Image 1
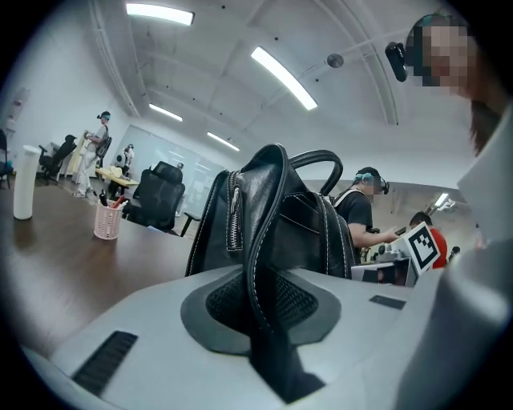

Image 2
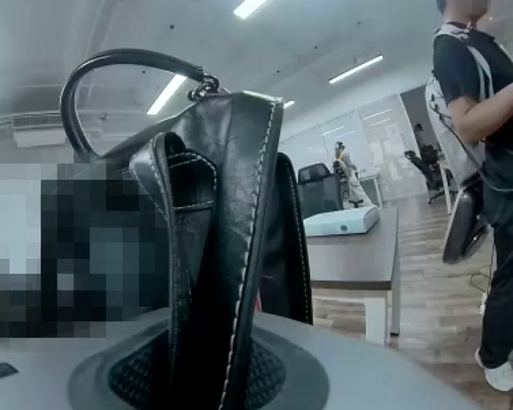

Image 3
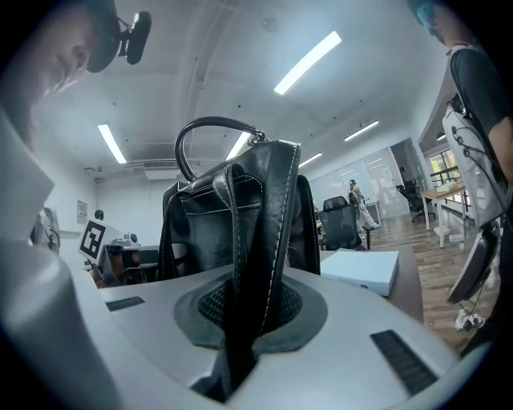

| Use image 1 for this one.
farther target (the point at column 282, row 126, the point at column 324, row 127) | point at column 282, row 126 |
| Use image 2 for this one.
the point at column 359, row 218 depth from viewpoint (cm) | 86 |
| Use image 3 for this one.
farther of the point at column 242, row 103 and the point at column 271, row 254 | point at column 242, row 103 |
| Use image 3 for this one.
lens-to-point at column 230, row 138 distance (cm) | 367 |
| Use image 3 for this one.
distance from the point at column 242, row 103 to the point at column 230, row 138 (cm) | 133 |
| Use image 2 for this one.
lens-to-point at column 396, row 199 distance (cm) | 486 |
